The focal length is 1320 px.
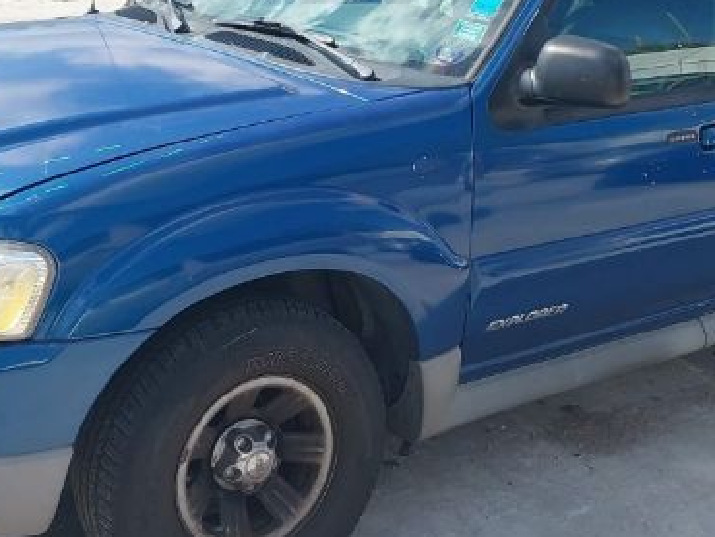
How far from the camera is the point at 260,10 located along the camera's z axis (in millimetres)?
4018

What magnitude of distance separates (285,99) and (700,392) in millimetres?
2448

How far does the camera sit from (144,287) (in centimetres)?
293

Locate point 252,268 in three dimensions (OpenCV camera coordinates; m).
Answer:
(-0.24, 0.00, 3.09)

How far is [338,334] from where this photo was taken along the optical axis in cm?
333

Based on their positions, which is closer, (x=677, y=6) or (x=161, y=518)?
(x=161, y=518)

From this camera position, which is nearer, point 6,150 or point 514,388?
point 6,150

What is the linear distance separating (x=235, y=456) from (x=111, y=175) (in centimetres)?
79

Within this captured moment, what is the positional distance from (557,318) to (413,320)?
0.59m

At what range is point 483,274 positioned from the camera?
3.60 metres

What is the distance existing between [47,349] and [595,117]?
5.62ft

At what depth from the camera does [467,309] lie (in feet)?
11.8

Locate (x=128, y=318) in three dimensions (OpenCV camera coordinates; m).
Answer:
(-0.50, 0.11, 2.92)

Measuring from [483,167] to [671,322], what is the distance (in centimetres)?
109

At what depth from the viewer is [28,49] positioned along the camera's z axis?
3.88 m

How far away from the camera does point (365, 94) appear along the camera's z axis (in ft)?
11.2

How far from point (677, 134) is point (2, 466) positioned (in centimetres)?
220

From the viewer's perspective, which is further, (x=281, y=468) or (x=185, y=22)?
(x=185, y=22)

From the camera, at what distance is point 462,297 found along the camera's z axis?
356 centimetres

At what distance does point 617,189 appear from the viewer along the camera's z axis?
383 centimetres

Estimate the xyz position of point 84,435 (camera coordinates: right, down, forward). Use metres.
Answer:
(-0.63, 0.38, 3.07)
